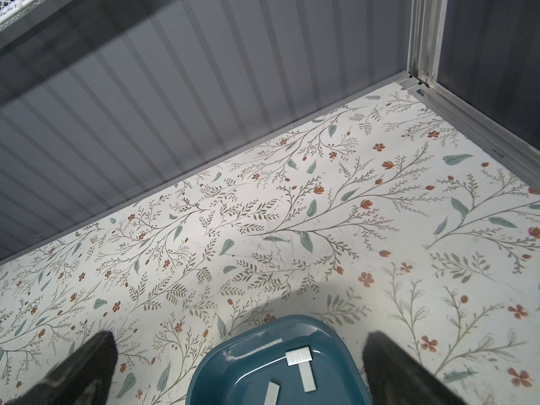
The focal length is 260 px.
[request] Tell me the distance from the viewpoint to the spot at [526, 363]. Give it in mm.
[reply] 250 millimeters
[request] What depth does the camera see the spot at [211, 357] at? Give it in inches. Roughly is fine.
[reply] 10 inches
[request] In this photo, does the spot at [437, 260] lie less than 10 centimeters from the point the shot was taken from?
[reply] no
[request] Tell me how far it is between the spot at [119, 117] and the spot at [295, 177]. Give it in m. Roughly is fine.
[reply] 0.36 meters
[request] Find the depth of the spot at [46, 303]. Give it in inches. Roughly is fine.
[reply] 19 inches
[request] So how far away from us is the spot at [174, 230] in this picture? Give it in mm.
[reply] 477 millimeters
